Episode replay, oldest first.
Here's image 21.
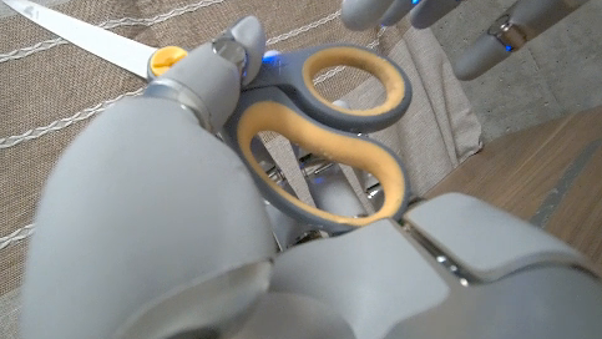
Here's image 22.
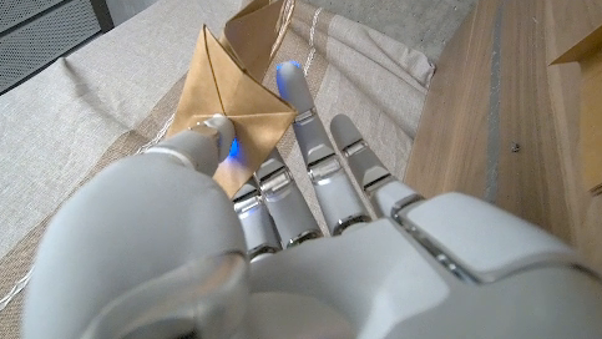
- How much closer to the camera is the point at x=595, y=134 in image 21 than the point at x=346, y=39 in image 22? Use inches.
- 16.6 inches.
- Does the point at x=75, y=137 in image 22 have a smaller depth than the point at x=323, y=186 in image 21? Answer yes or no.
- No.
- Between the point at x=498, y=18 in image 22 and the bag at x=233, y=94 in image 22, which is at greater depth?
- The point at x=498, y=18 in image 22.
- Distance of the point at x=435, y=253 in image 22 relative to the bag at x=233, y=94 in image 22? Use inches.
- 3.7 inches.
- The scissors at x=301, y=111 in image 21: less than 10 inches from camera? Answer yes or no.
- Yes.
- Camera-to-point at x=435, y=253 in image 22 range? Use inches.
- 2.8 inches.
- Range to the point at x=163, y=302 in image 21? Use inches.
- 1.6 inches.
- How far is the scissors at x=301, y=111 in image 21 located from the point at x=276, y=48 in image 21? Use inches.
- 19.2 inches.
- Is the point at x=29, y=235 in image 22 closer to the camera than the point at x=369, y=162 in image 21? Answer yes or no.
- No.
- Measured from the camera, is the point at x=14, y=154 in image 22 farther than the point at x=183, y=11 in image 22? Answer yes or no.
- No.
